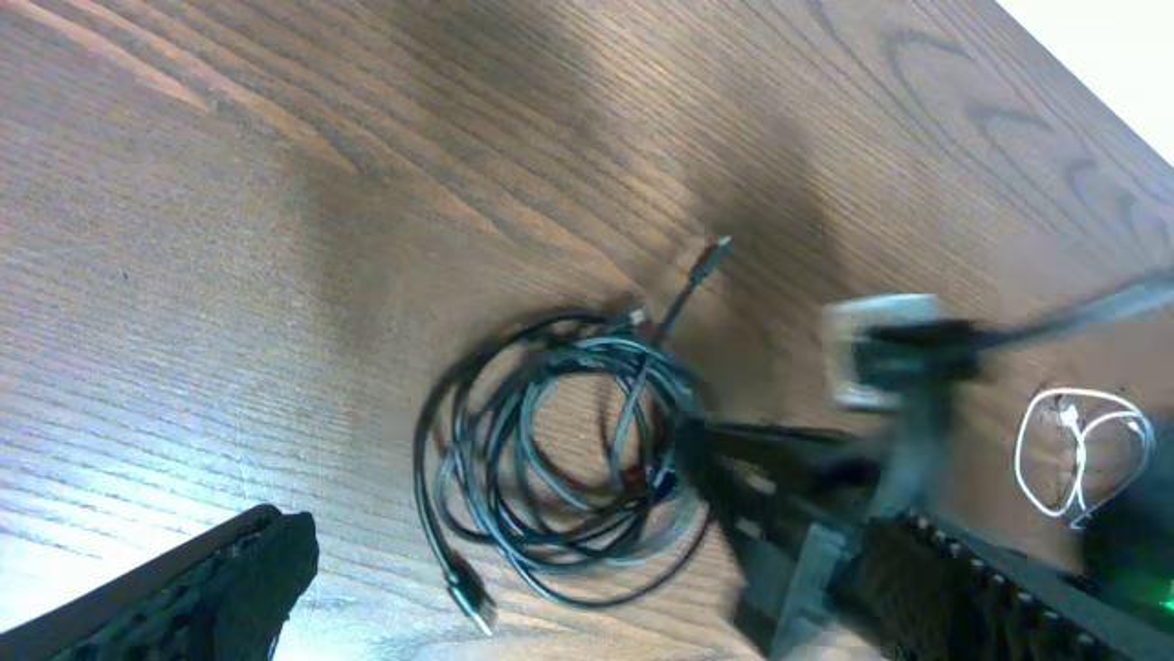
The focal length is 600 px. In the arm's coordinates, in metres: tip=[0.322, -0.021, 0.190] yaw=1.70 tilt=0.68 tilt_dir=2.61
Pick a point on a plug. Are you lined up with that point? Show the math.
Plug: pixel (466, 588)
Going straight down, the gripper lands at: (392, 427)
Offset right in the image ≈ 0.036 m
Offset up in the image ≈ -0.078 m
Image right, in the arm's axes = (cos(yaw), sin(yaw)) = (cos(1.70), sin(1.70)) = (-0.129, 0.992)
Image up, in the arm's axes = (-sin(yaw), cos(yaw)) = (-0.992, -0.129)
Move = offset right · image right + offset up · image up = 0.036 · (-0.129, 0.992) + (-0.078) · (-0.992, -0.129) = (0.073, 0.046) m
Target = tip + move = (0.322, -0.021) + (0.073, 0.046) = (0.395, 0.025) m
Length of the move = √(0.073² + 0.046²) = 0.086 m
Lined up (within 0.02 m)? 0.086 ≥ 0.02, so no
